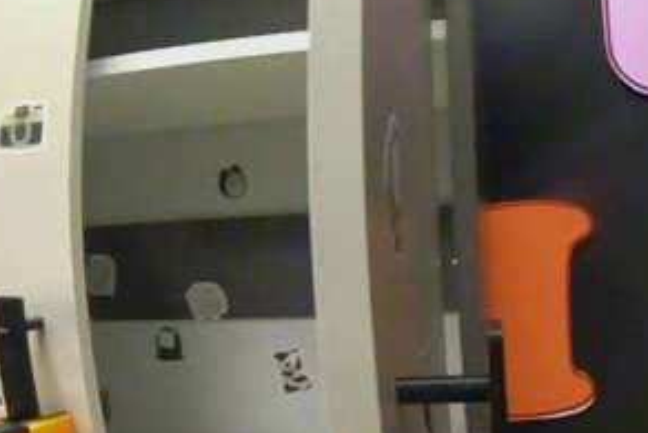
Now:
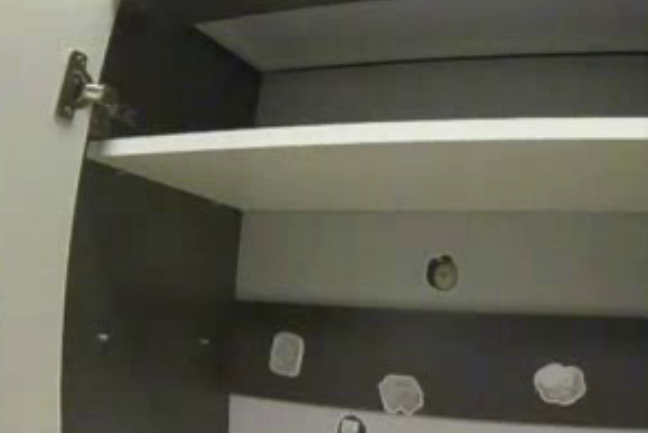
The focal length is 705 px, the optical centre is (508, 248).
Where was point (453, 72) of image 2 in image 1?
out of view
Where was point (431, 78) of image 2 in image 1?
[208, 5]
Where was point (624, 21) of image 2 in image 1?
out of view
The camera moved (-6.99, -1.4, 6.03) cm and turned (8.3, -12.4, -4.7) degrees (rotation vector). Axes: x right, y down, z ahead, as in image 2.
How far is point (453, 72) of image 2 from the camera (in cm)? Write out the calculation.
Same point in image 1: out of view, so can't triangulate
Depth ~ 73.3 cm
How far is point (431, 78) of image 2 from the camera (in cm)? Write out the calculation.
Same point in image 1: (208, 5)
Lens distortion: too large to triangulate
Depth ~ 73.7 cm
